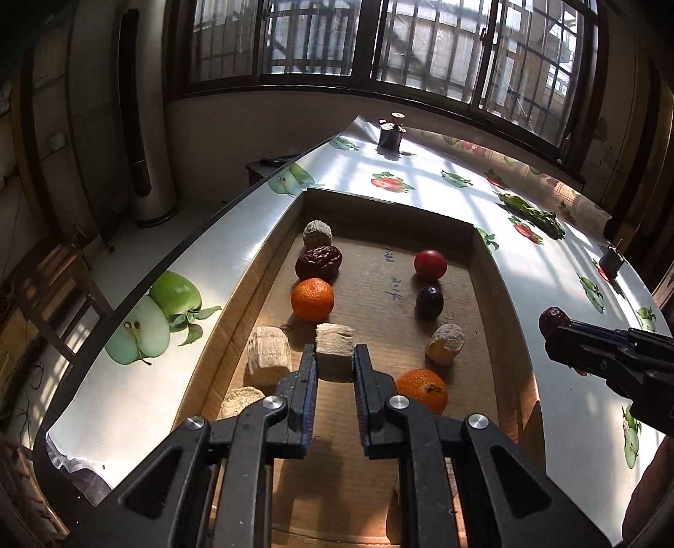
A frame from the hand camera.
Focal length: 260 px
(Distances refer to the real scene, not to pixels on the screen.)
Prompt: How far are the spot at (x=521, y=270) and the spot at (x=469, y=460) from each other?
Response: approx. 31.1 cm

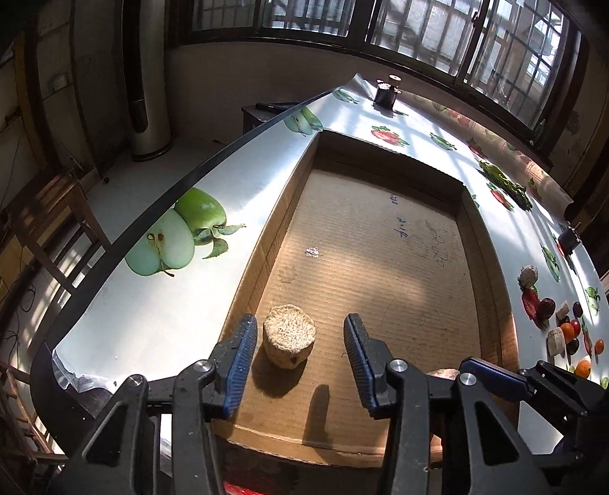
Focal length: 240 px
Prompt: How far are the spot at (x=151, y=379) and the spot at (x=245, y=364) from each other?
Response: approx. 7.3 cm

